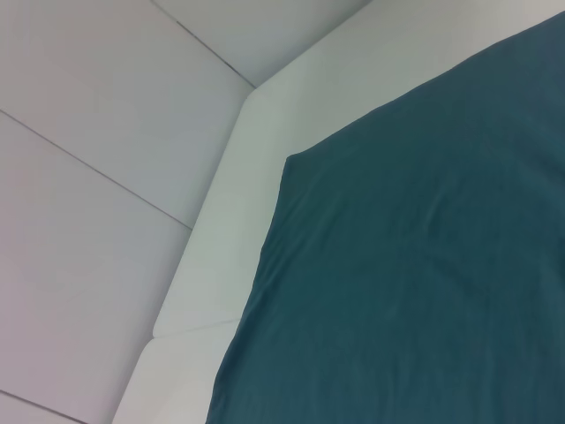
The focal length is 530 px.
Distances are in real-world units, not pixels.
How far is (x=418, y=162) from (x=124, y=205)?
1.892ft

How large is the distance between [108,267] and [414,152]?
0.573 m

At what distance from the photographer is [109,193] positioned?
0.949m

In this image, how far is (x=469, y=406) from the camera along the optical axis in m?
0.386

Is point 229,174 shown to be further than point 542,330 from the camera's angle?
Yes

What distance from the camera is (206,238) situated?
0.947m

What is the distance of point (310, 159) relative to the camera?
2.589 ft

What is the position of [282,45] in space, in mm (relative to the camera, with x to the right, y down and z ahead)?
(-12, -339, 1082)

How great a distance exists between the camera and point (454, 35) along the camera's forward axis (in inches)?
26.79

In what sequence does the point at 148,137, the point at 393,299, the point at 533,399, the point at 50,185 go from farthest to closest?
the point at 148,137 > the point at 50,185 > the point at 393,299 > the point at 533,399

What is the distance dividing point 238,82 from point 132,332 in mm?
578

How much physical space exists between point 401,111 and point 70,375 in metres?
0.639

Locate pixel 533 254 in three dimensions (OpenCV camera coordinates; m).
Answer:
(0.189, 0.031, 0.414)

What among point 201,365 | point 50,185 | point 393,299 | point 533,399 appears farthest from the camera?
point 50,185

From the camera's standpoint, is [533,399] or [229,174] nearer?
[533,399]

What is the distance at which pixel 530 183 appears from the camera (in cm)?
45.5

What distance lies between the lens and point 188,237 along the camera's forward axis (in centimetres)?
102.8

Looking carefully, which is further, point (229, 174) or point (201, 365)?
point (229, 174)

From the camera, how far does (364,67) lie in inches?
32.69

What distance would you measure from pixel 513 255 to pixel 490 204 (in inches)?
2.50

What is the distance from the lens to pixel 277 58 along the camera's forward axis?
3.654 feet

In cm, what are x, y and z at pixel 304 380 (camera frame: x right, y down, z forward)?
(1.6, 16.7, 53.8)

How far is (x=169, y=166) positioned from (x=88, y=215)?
0.608ft
